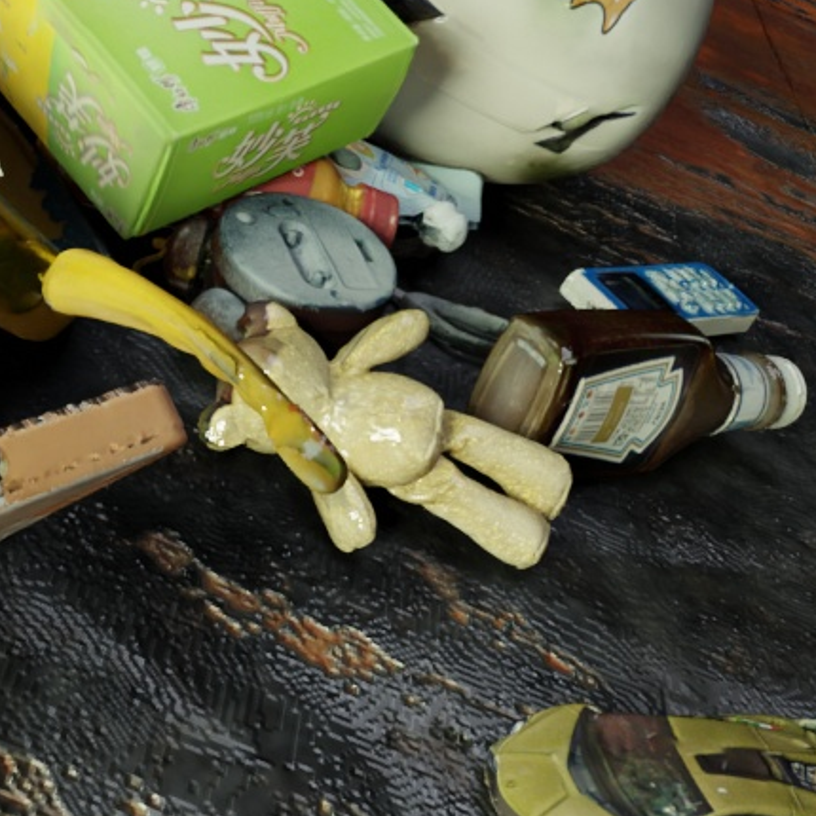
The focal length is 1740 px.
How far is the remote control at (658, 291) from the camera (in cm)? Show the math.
Edges: (567, 275), (758, 316)
Actual span parallel to the image plane ≈ 10.7 cm
Span in the image = √((758 − 567)² + (316 − 275)²) = 195 px
Depth = focal length × actual span ÷ span in the image = 1740 × 10.7 ÷ 195 = 95.5 cm
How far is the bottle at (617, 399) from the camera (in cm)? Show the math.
Edges: (513, 318), (786, 425)
Actual span parallel to the image plane ≈ 13.5 cm
Span in the image = √((786 − 513)² + (425 − 318)²) = 293 px
Depth = focal length × actual span ÷ span in the image = 1740 × 13.5 ÷ 293 = 80.2 cm
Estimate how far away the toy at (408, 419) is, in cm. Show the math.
Edges: (248, 320), (544, 551)
Actual span parallel to the image plane ≈ 15.3 cm
Span in the image = √((544 − 248)² + (551 − 320)²) = 375 px
Depth = focal length × actual span ÷ span in the image = 1740 × 15.3 ÷ 375 = 71.0 cm
